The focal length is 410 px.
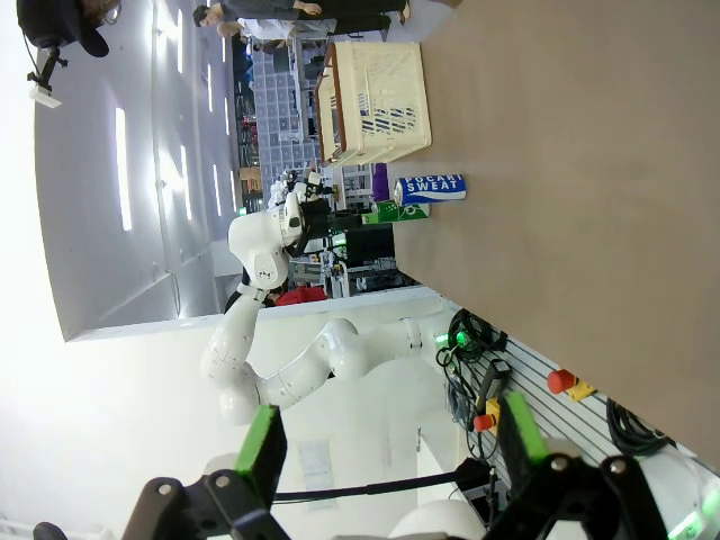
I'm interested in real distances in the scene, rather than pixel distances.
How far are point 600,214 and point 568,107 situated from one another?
139 mm

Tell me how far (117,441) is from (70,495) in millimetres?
739

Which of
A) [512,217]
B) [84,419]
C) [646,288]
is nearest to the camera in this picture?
[646,288]

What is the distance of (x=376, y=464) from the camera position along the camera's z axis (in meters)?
2.313

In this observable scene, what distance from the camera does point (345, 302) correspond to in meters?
2.289

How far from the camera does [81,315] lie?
215.4cm

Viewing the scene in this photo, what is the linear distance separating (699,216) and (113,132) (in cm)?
360.6

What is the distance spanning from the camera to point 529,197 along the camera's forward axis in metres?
0.553

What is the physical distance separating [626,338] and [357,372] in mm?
749

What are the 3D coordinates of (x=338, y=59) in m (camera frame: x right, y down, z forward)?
(-0.049, -0.473, 0.790)

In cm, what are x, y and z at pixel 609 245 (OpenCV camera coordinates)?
(28.5, -3.7, 40.6)

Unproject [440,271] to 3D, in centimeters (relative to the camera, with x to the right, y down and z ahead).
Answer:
(18.7, -1.5, 94.4)

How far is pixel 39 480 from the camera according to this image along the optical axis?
1.875 metres

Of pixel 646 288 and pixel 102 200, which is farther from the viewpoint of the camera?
pixel 102 200

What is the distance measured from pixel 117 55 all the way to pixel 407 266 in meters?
3.382

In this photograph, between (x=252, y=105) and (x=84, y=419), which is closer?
(x=84, y=419)

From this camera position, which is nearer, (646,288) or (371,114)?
(646,288)

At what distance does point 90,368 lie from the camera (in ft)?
6.108

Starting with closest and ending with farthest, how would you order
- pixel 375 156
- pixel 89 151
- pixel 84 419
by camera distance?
pixel 375 156, pixel 84 419, pixel 89 151

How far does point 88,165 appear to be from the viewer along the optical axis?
7.856ft

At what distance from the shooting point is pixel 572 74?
403mm

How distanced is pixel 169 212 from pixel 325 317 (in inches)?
111.93

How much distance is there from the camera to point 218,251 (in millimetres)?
5443
